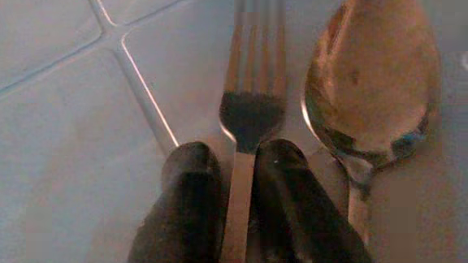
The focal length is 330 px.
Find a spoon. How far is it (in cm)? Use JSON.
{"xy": [375, 81], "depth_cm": 9.9}
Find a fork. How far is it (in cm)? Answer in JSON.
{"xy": [250, 78], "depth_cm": 12.1}
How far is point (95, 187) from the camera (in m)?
0.102
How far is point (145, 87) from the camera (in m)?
0.123
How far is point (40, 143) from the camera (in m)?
0.115
